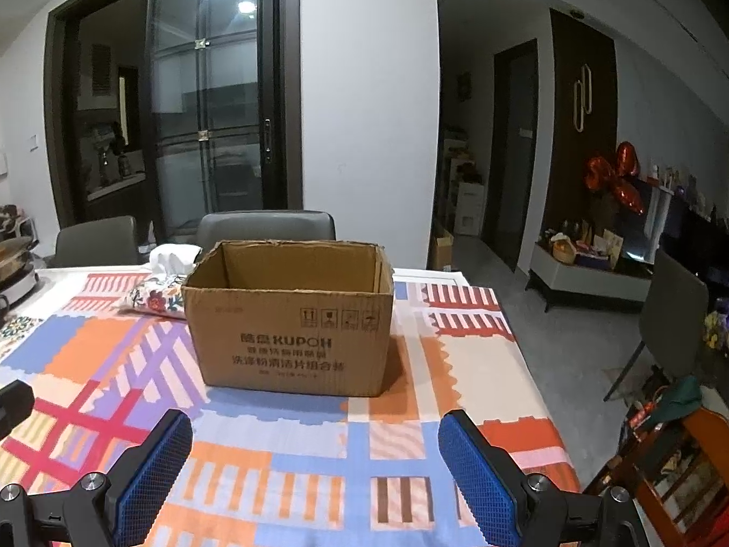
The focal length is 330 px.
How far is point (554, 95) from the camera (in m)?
1.511
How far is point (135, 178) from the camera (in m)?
2.412
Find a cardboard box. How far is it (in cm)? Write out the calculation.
Pixel: (289, 323)
Opposite edges: (185, 310), (391, 321)
Size in pixels = sqrt((391 - 185)**2 + (321 - 310)**2) = 206 px
Physical size ~ 22.9 cm
Depth = focal length * physical size / size in pixels = 330 * 22.9 / 206 = 36.7 cm
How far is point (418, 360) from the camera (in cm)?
47.0
